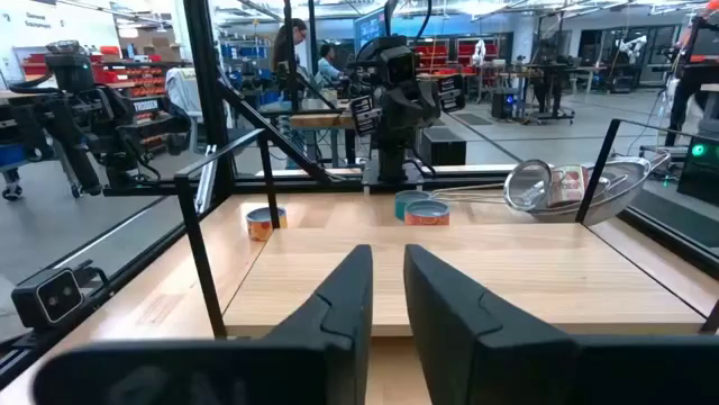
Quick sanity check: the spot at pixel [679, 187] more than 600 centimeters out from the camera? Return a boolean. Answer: False
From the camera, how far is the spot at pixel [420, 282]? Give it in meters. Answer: 0.087 meters
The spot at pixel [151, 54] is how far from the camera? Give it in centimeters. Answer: 355.2 centimeters
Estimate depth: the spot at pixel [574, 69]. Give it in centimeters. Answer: 415.2 centimeters
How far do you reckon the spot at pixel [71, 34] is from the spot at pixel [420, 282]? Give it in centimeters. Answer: 426.3 centimeters
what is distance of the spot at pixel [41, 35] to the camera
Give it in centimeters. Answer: 297.6 centimeters
